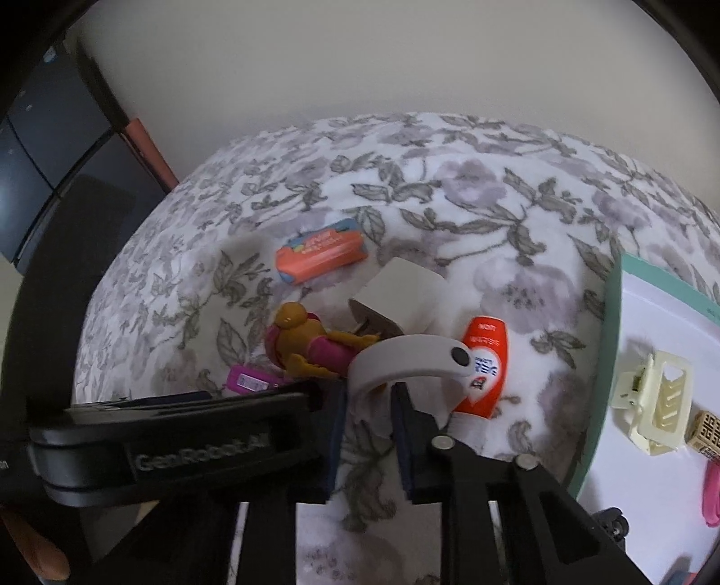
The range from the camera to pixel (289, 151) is 38.0cm.
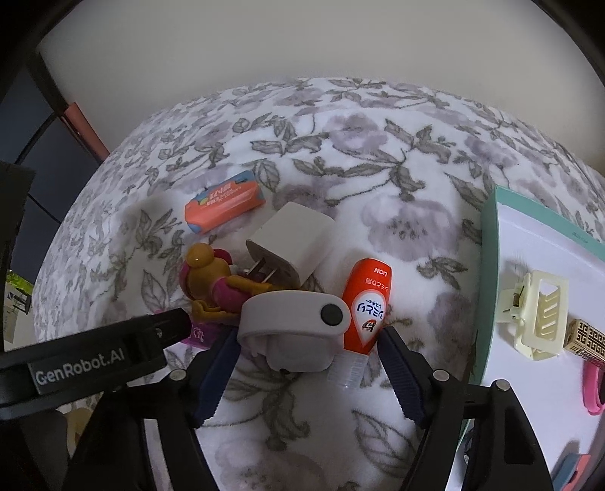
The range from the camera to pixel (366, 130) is 20.6cm.
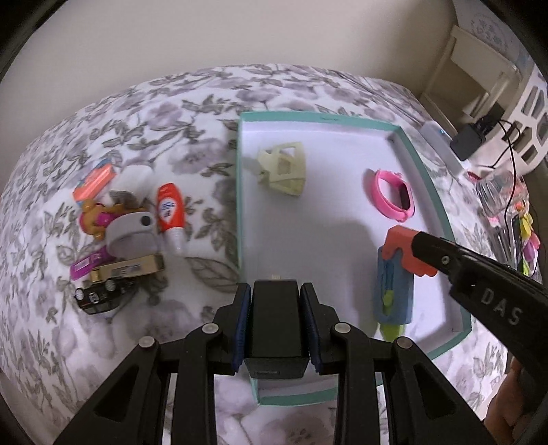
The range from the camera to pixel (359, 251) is 19.1cm.
